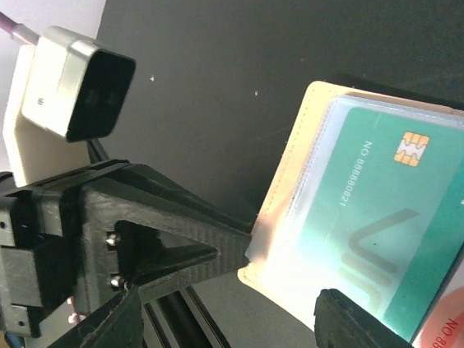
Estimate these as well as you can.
- What lateral offset separates the teal credit card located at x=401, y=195 from the gripper's fingertips (cm)? A rough figure will do.
= right by 6
